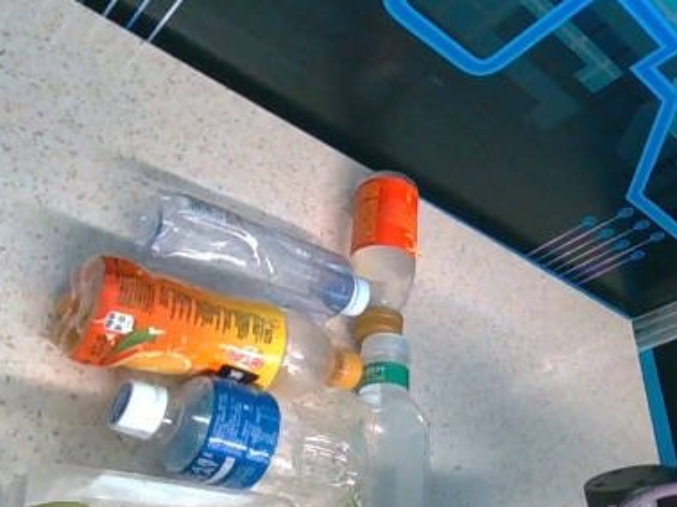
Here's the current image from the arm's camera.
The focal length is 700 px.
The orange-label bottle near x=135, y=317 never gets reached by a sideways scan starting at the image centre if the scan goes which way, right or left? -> right
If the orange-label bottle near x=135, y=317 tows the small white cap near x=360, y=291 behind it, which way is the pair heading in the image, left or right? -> left
